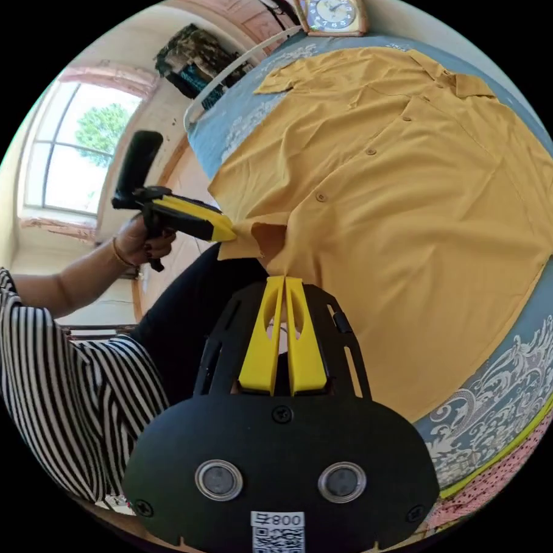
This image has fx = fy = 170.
[request] Tell which is farther away: the surface at (x=366, y=337) or the surface at (x=265, y=164). Reply in plain English.
[reply] Of the pair the surface at (x=366, y=337) and the surface at (x=265, y=164), the one farther out is the surface at (x=265, y=164).
[request] how far is the surface at (x=177, y=248) from the surface at (x=414, y=245) in real life
Round it. Reply in plain English.
[reply] The distance separating the surface at (x=414, y=245) and the surface at (x=177, y=248) is roughly 216 centimetres.
[request] distance from the surface at (x=402, y=155) to the surface at (x=265, y=164)? Round it. Reply in plain English.
[reply] From the surface at (x=402, y=155) to the surface at (x=265, y=164) it is 26 centimetres.
[request] Where along the depth axis is the surface at (x=421, y=246), counting from the camera? Round it. Reply in plain English.
[reply] The scene depth at the surface at (x=421, y=246) is 17 centimetres.
[request] Now find how far the surface at (x=366, y=337) is from the surface at (x=162, y=161). Round it. Reply in plain English.
[reply] Taking depth into account, the surface at (x=162, y=161) and the surface at (x=366, y=337) are 368 centimetres apart.
[request] Looking at this photo, what's the depth of the surface at (x=177, y=248)? Round it. Reply in plain English.
[reply] The camera sees the surface at (x=177, y=248) at a depth of 183 centimetres.
[request] Depth check: is the surface at (x=414, y=245) in front of the surface at (x=162, y=161) from the camera's point of view?
[reply] Yep.
[request] Depth reading at the surface at (x=402, y=155)? Round it. Reply in plain English.
[reply] The z-distance from the camera to the surface at (x=402, y=155) is 18 centimetres.
